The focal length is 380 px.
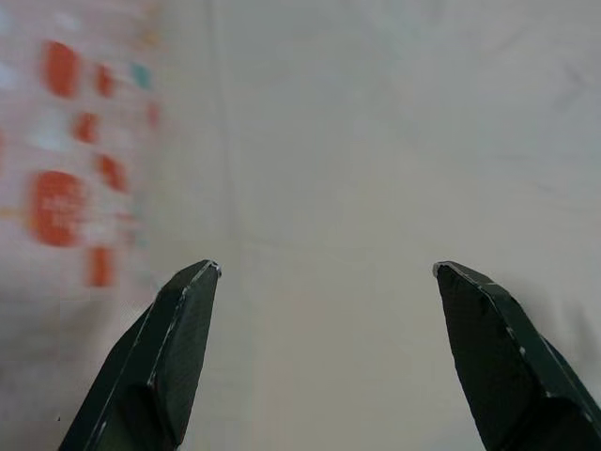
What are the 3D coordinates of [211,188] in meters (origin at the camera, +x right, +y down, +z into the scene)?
(-0.082, -0.033, 0.346)

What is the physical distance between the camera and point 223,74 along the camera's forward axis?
1.339 feet

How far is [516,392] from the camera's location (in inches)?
2.79

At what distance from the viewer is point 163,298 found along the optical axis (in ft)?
0.269

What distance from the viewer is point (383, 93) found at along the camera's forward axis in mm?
447

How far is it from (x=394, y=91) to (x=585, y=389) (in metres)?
0.435

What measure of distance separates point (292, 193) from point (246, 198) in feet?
0.142

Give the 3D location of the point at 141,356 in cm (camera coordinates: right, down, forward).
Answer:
(-2.9, 2.4, 6.9)

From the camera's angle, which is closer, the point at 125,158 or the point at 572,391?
the point at 572,391

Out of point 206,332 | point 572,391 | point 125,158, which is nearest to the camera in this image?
point 572,391

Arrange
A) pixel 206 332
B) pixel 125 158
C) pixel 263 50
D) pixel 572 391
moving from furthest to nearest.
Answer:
1. pixel 263 50
2. pixel 125 158
3. pixel 206 332
4. pixel 572 391

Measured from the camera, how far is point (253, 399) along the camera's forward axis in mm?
268

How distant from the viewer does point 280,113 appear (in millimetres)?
400

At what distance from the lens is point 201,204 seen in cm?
33.7

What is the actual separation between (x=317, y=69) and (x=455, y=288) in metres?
0.396

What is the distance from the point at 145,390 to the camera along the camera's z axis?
6.6 centimetres

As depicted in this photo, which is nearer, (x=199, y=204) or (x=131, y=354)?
(x=131, y=354)

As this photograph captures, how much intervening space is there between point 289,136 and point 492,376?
0.336 metres

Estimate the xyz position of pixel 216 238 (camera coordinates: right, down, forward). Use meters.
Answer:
(-0.073, 0.011, 0.326)

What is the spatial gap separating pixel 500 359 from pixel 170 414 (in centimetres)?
6.6

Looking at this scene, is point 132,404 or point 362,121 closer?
point 132,404

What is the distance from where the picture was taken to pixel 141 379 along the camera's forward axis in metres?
0.065

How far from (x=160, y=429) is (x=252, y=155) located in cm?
31.6
